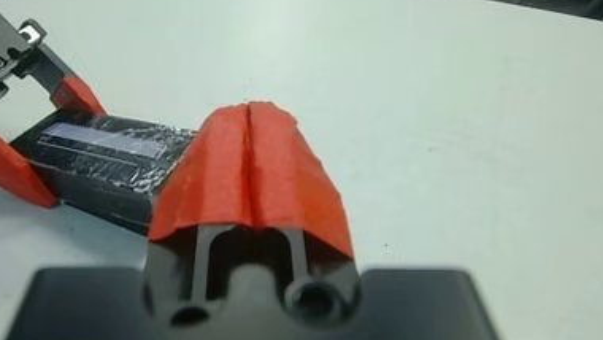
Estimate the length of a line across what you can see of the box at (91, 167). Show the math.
Actual size ~ 5.6 cm
Endpoints: (76, 207), (113, 116)
Apparent size = sqrt((113 - 76)**2 + (207 - 116)**2) = 98 px
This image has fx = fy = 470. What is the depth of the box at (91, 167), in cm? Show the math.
Depth = focal length * actual size / apparent size = 470 * 5.6 / 98 = 26.9 cm
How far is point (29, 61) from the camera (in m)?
0.279
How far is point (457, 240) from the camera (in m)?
0.265
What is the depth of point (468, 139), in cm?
34.9
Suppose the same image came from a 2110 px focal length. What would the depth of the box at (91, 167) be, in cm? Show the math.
Depth = focal length * actual size / apparent size = 2110 * 5.6 / 98 = 120.6 cm
